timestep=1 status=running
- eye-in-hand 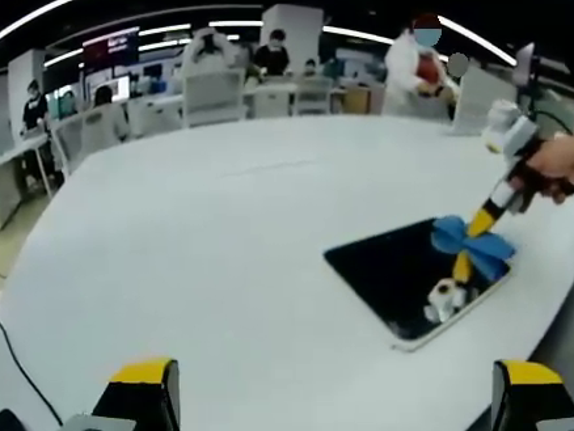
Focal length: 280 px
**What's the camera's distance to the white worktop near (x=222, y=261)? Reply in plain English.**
1 ft from the camera.

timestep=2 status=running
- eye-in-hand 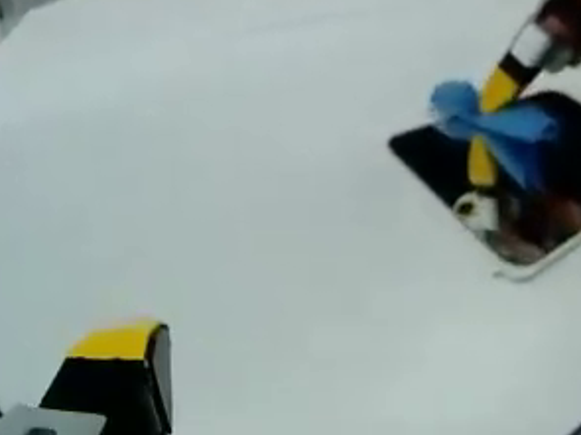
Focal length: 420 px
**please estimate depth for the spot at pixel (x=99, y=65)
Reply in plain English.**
The depth is 2 ft.

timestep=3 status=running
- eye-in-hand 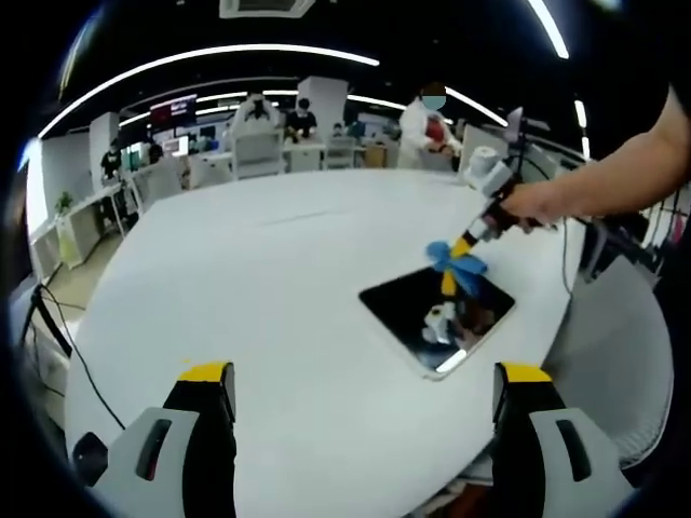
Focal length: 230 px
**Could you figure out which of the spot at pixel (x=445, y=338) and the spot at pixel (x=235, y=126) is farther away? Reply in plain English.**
The spot at pixel (x=235, y=126) lies farther out.

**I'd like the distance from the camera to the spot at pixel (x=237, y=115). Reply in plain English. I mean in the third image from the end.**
Roughly 7 ft from the viewpoint.

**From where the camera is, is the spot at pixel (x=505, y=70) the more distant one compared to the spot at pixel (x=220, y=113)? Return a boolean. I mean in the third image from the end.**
true

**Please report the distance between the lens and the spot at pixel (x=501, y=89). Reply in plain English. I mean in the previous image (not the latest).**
The depth is 1 ft.

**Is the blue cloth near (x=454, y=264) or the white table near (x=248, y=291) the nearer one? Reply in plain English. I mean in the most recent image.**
The white table is closest.

